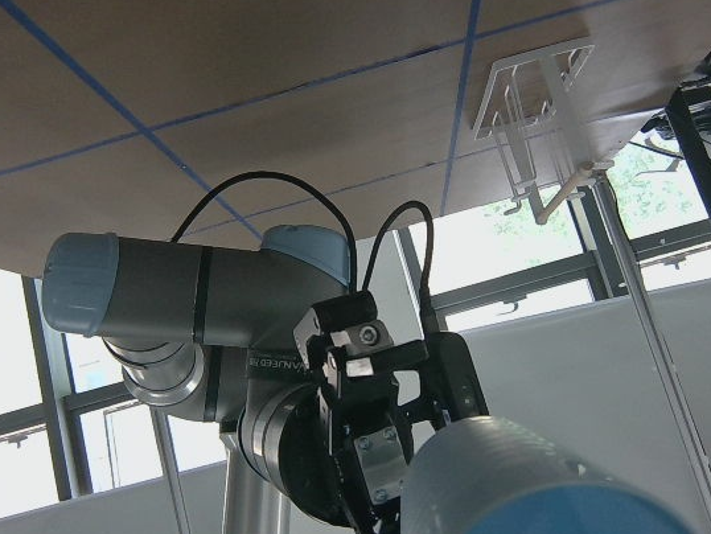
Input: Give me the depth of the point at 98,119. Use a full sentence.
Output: The range from the camera to the point at 98,119 is 0.68 m.
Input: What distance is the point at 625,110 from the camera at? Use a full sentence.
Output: The camera sees the point at 625,110 at a depth of 1.09 m.
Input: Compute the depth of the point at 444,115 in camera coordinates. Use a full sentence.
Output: Measured from the camera, the point at 444,115 is 0.91 m away.
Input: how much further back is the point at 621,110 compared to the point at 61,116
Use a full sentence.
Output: How much farther the point at 621,110 is than the point at 61,116 from the camera: 0.43 m.
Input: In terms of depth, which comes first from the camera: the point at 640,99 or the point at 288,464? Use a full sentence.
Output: Of the point at 640,99 and the point at 288,464, the camera is closer to the point at 288,464.
